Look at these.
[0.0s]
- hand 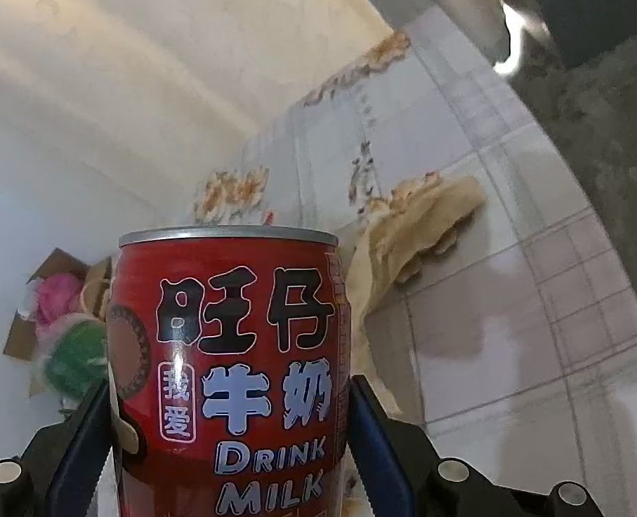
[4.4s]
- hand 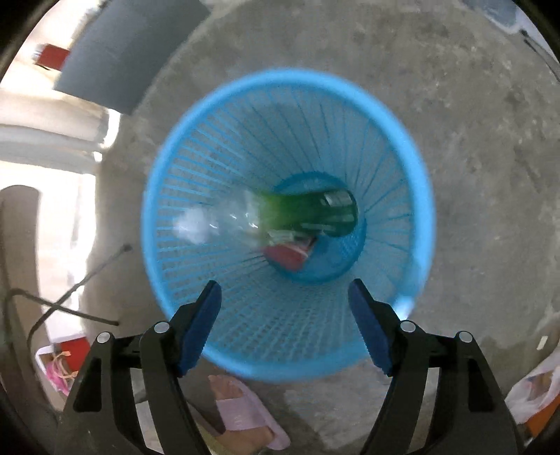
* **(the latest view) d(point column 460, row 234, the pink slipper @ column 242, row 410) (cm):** 50.0
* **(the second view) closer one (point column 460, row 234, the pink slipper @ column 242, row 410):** point column 460, row 234
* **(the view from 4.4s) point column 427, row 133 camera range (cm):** 27.4
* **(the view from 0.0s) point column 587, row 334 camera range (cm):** 20.7
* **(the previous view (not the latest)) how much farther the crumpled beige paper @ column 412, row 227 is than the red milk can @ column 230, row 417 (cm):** 24.1
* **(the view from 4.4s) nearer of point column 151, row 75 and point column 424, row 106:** point column 424, row 106
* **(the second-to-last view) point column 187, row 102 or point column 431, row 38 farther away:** point column 187, row 102
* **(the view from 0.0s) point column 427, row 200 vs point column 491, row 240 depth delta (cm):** 4.5
